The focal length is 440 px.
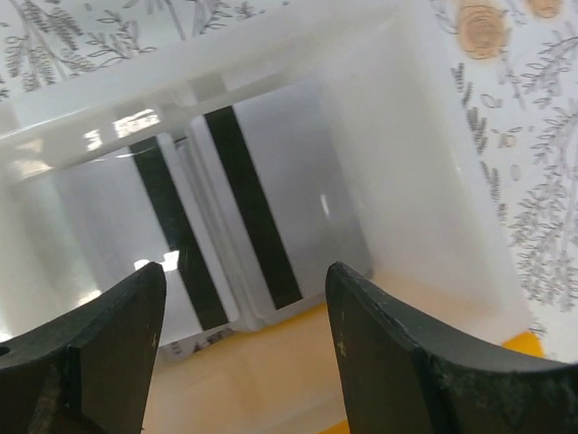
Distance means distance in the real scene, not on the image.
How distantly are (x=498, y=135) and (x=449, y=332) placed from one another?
0.17 m

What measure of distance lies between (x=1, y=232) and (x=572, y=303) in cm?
28.8

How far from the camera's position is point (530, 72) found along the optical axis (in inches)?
9.30

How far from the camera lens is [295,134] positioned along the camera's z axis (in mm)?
198

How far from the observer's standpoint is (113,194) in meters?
0.18

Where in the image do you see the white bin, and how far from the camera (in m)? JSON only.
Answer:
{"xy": [147, 96], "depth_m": 0.121}

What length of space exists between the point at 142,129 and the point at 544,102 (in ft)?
0.67

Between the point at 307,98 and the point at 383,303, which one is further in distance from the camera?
the point at 307,98

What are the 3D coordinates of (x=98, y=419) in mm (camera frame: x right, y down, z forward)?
(-36, 39, 80)

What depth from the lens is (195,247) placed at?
19.3 cm

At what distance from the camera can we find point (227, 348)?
198mm

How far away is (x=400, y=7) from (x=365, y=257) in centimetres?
11.0

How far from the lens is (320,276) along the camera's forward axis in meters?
0.20

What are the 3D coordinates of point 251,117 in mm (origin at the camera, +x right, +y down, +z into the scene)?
(-17, -44, 194)

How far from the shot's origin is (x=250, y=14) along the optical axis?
19.7 cm

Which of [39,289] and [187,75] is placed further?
[39,289]

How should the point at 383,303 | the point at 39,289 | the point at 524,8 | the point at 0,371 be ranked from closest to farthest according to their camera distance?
the point at 0,371 → the point at 383,303 → the point at 39,289 → the point at 524,8

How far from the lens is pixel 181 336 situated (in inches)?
7.64
